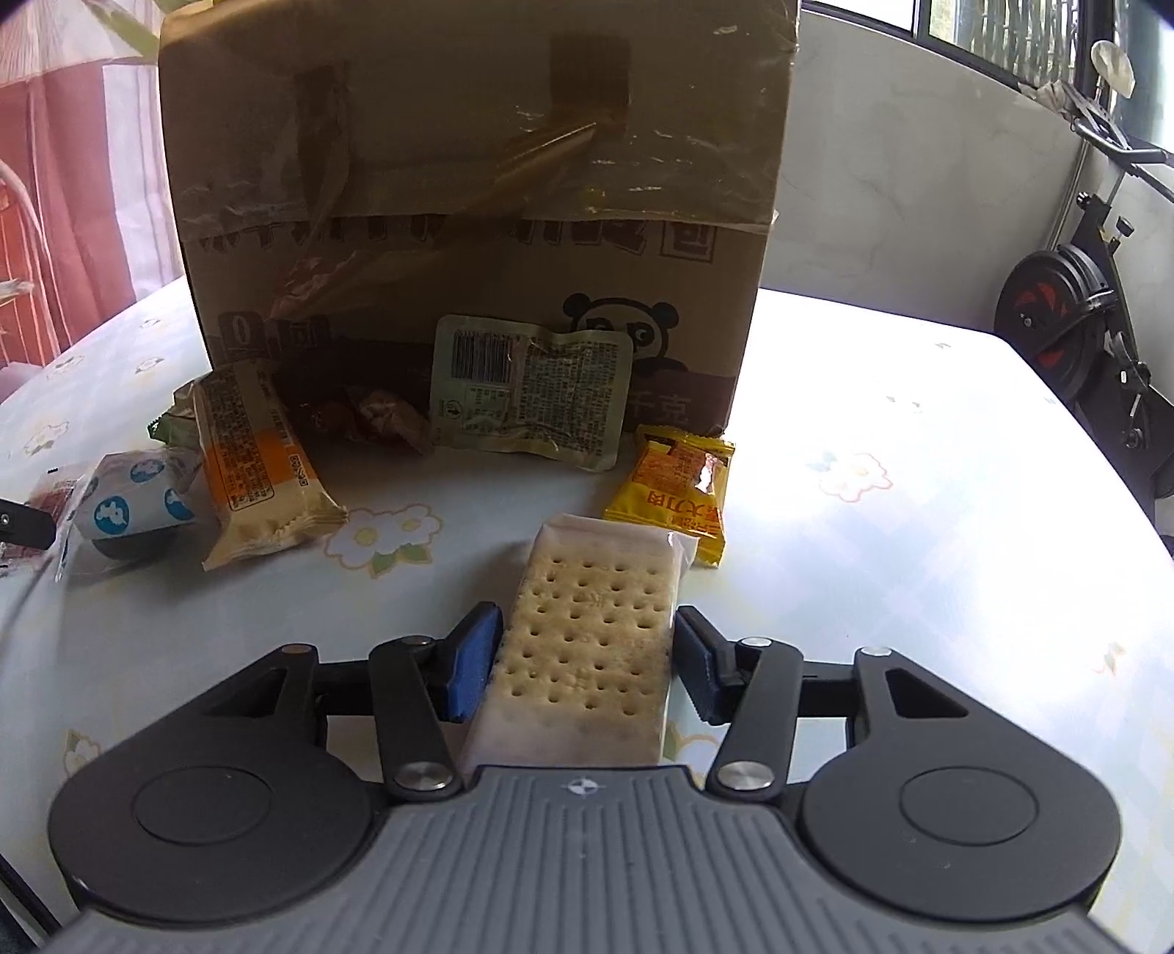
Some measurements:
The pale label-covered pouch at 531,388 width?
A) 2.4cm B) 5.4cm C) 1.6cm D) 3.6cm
B
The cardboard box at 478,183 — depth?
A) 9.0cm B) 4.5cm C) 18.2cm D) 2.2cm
C
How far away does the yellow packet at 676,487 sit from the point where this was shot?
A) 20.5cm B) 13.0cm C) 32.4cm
A
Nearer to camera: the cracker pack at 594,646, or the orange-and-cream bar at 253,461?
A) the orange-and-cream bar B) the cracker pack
B
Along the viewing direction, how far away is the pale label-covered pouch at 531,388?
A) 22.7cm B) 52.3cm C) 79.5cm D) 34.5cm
A
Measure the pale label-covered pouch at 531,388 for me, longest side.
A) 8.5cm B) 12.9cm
A
